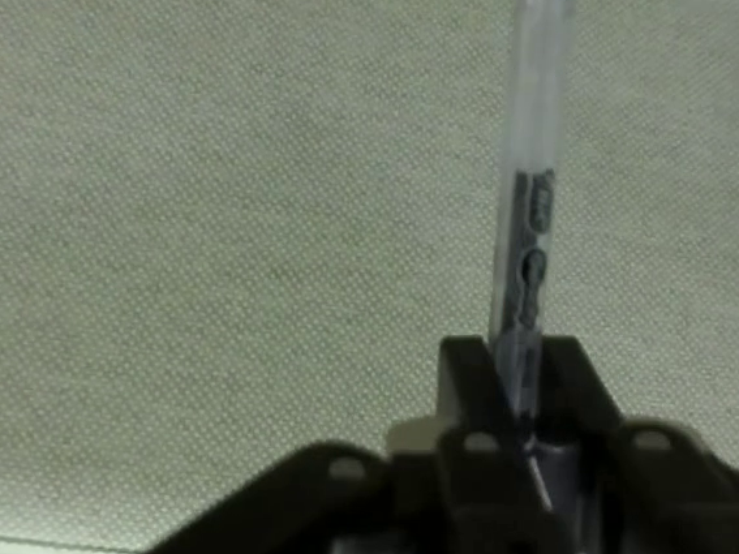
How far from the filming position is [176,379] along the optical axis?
0.301 metres

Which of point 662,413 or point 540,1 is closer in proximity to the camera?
point 540,1

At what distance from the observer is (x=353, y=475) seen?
118mm

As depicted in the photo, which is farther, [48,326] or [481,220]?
[481,220]

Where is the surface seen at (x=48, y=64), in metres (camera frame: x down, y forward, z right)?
(-0.069, 0.309, -0.105)

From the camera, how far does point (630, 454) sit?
0.415 ft

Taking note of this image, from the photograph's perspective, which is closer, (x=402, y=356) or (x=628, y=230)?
(x=402, y=356)

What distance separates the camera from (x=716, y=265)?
36.2 cm

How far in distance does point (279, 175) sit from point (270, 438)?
88mm

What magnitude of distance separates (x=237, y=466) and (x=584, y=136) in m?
0.174

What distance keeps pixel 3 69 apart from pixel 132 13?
46mm

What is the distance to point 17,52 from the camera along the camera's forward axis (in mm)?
307

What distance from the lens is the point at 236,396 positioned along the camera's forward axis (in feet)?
1.002

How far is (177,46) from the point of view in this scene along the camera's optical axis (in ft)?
1.056

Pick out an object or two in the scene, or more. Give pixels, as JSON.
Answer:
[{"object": "clear pen", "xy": [535, 111]}]

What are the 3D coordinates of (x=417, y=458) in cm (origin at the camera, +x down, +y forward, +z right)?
(2.5, 13.2, 0.7)

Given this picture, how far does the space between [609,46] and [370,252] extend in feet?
0.414

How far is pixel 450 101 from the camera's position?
1.132 feet
